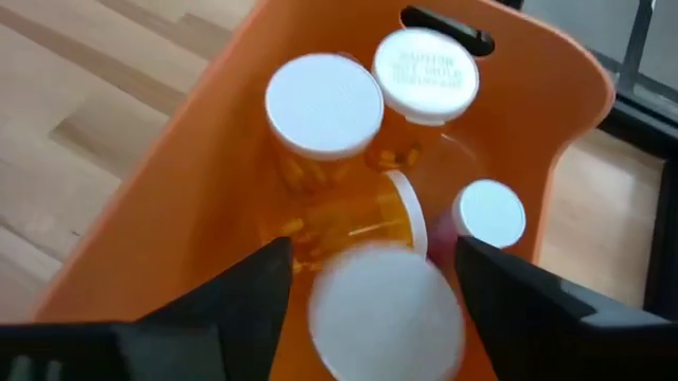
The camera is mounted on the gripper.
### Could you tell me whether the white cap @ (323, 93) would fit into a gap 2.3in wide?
yes

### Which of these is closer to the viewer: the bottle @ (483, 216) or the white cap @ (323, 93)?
the white cap

